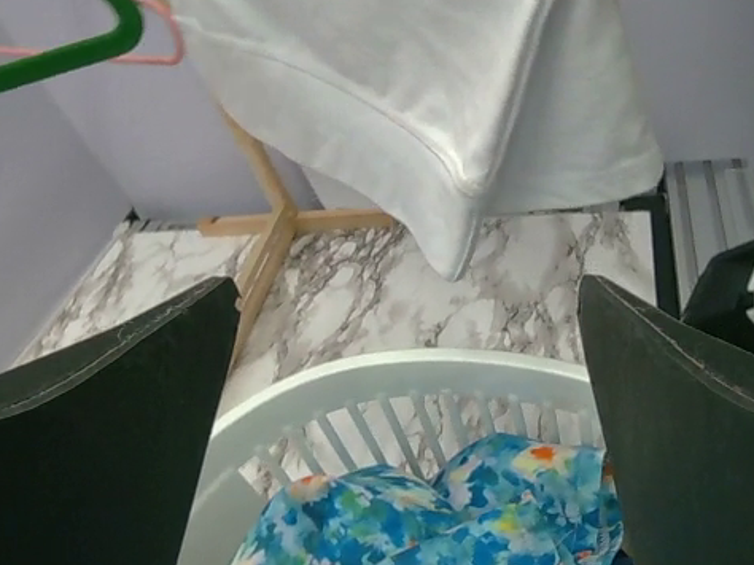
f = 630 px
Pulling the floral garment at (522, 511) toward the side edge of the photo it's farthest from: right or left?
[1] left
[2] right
1
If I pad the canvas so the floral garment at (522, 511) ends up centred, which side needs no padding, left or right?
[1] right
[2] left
2
